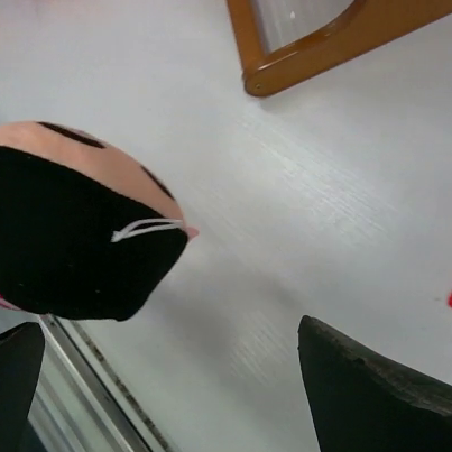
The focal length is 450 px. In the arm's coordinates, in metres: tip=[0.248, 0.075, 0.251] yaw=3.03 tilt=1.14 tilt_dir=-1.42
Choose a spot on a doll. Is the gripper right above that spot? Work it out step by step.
Doll: pixel (52, 223)
Spot straight below the gripper: (321, 345)
Error right in the image ≈ -0.061 m
Error up in the image ≈ 0.049 m
Image right, in the arm's axes = (cos(yaw), sin(yaw)) = (cos(3.03), sin(3.03)) = (-0.994, 0.111)
Image up, in the arm's axes = (-sin(yaw), cos(yaw)) = (-0.111, -0.994)
Move = error right · image right + error up · image up = -0.061 · (-0.994, 0.111) + 0.049 · (-0.111, -0.994) = (0.055, -0.055) m
Goal = tip + move = (0.248, 0.075) + (0.055, -0.055) = (0.303, 0.020) m
Distance to move = √(0.055² + (-0.055)²) = 0.078 m
Lined up (within 0.02 m)? 0.078 ≥ 0.02, so no
